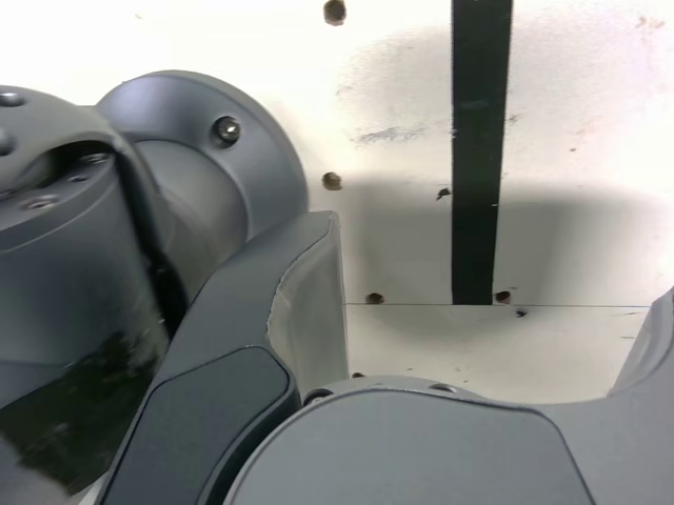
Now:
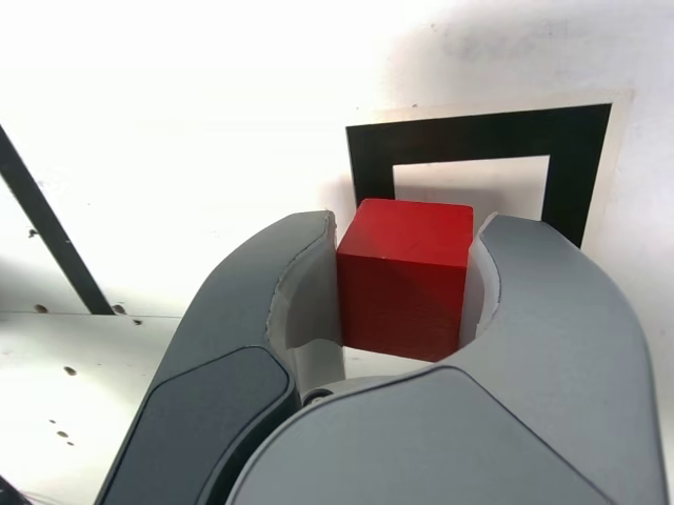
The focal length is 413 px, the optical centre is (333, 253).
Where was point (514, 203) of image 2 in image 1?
out of view
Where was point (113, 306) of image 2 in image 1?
[496, 294]
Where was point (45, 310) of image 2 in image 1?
[381, 301]
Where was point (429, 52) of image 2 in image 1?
out of view
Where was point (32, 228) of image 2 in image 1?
[446, 187]
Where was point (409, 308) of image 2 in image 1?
out of view
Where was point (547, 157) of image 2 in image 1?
out of view
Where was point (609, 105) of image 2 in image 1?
out of view
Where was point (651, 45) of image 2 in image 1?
out of view
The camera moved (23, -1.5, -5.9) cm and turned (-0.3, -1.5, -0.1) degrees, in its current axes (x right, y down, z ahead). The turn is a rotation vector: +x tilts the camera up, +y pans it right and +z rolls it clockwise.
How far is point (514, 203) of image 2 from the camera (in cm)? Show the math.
Match in image 1: out of view, so can't triangulate
Depth by eye ≈ 17.3 cm
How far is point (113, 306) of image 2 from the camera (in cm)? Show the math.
Match in image 1: (496, 294)
Lens distortion: small
Corrected for the turn = (496, 294) rotated by (0.3, 1.5, 0.1) degrees = (508, 293)
Disparity in x = 508 − 113 = 395 px
Pixels from centre = 508 − 333 = 175 px
Depth = (focal length × move right − pixels from centre × move ahead) / disparity = (413 × 23 − 175 × (-5.9)) / 395 = (9499 − (-1032.5)) / 395 = 10531.5 / 395 = 26.7 cm
